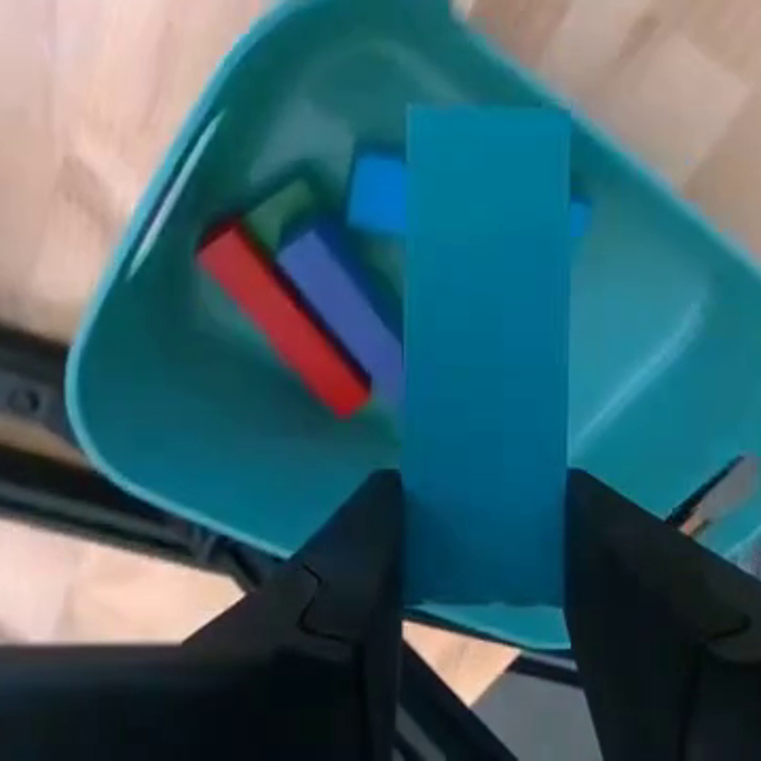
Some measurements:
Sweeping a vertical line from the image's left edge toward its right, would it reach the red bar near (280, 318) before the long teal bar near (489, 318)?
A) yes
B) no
A

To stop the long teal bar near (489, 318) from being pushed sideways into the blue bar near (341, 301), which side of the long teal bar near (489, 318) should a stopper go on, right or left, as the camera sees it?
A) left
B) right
A

